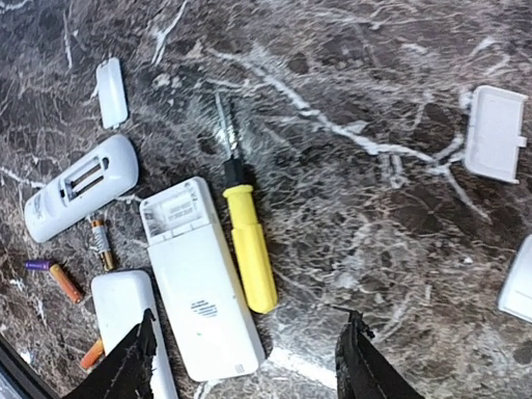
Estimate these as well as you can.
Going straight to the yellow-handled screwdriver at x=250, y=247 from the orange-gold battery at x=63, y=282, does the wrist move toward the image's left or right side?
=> right
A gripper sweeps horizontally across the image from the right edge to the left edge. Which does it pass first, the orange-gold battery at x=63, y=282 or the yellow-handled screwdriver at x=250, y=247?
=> the yellow-handled screwdriver
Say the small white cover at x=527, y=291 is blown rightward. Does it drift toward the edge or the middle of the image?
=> the edge
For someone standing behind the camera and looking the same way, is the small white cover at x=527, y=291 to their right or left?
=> right
